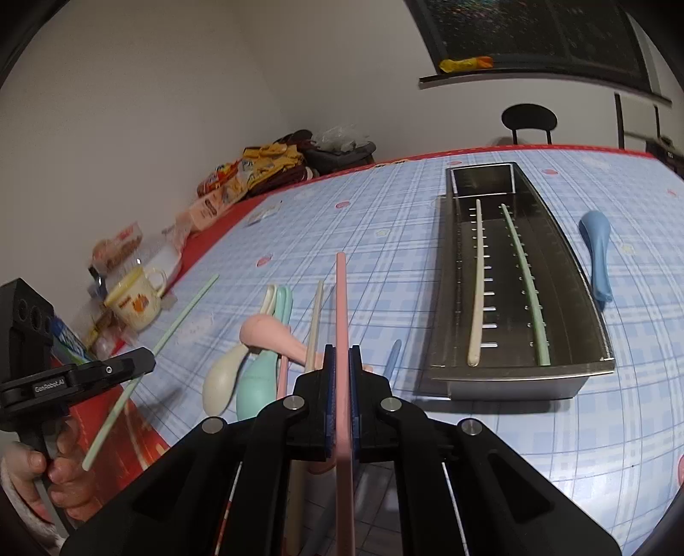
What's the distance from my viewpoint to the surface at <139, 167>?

Along the camera's viewing axis, the surface at <139, 167> is 62.3 cm out.

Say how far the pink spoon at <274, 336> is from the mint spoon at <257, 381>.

distance from the pink spoon at <274, 336> to the mint spoon at <257, 381> is roughly 4.2 cm

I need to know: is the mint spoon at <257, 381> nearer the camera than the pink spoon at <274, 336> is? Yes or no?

Yes.

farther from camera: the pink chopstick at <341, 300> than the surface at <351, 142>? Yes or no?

No.

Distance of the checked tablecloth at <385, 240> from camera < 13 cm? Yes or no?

No.

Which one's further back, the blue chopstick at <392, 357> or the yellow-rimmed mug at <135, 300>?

Between the blue chopstick at <392, 357> and the yellow-rimmed mug at <135, 300>, the more distant from the lens is the yellow-rimmed mug.

